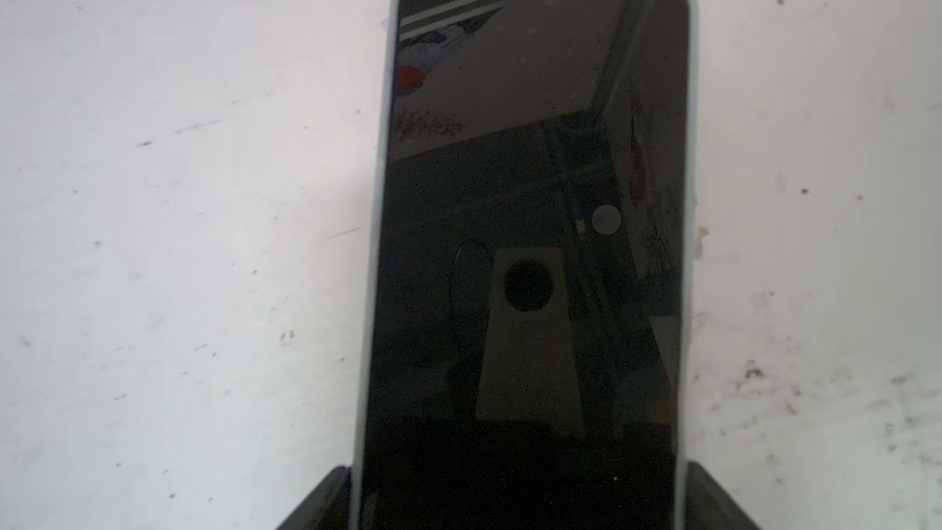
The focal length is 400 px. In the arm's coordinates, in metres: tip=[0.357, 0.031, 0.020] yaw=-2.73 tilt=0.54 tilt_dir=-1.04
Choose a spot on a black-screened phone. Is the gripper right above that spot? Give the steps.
Black-screened phone: at (534, 213)
Where the gripper would land: (511, 483)
Offset right in the picture ≈ 0.005 m
Offset up in the picture ≈ 0.060 m
Picture right, in the arm's axes = (cos(yaw), sin(yaw)) = (cos(-2.73), sin(-2.73)) = (-0.916, -0.400)
Picture up, in the arm's axes = (-sin(yaw), cos(yaw)) = (0.400, -0.916)
Move = offset right × picture right + offset up × picture up = 0.005 × (-0.916, -0.400) + 0.060 × (0.400, -0.916) = (0.019, -0.057) m
Goal = tip + move = (0.357, 0.031) + (0.019, -0.057) = (0.376, -0.026) m
Length of the move = √(0.019² + (-0.057)²) = 0.060 m
Lined up (within 0.02 m)? 0.060 ≥ 0.02, so no
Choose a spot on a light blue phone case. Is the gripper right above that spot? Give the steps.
Light blue phone case: at (382, 150)
Where the gripper would land: (511, 483)
Offset right in the picture ≈ -0.033 m
Offset up in the picture ≈ 0.075 m
Picture right, in the arm's axes = (cos(yaw), sin(yaw)) = (cos(-2.73), sin(-2.73)) = (-0.916, -0.400)
Picture up, in the arm's axes = (-sin(yaw), cos(yaw)) = (0.400, -0.916)
Move = offset right × picture right + offset up × picture up = -0.033 × (-0.916, -0.400) + 0.075 × (0.400, -0.916) = (0.060, -0.055) m
Goal = tip + move = (0.357, 0.031) + (0.060, -0.055) = (0.417, -0.024) m
Length of the move = √(0.060² + (-0.055)²) = 0.081 m
Lined up (within 0.02 m)? 0.081 ≥ 0.02, so no
